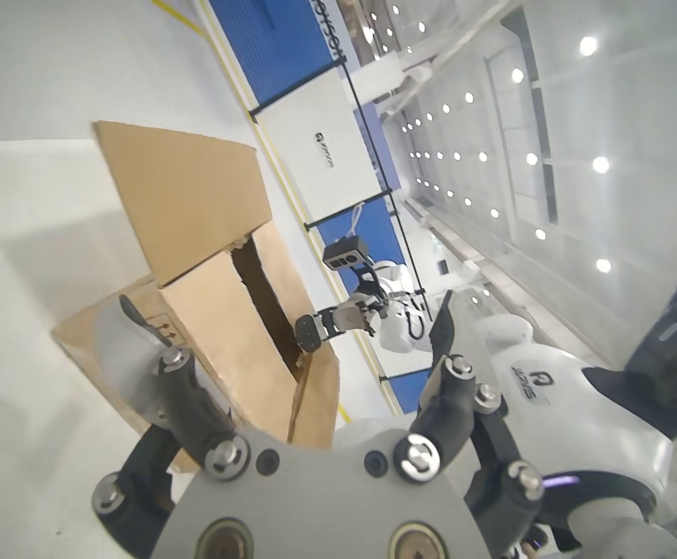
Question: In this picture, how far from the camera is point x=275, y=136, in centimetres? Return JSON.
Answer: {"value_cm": 275.9}

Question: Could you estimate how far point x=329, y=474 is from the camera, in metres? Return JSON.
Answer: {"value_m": 0.053}

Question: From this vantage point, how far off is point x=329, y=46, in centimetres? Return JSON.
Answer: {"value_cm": 232.9}

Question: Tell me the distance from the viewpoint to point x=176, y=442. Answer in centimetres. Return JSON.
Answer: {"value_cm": 8.5}

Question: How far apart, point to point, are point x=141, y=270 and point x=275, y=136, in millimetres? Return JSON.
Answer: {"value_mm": 2903}

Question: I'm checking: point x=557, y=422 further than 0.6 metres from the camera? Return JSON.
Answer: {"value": false}

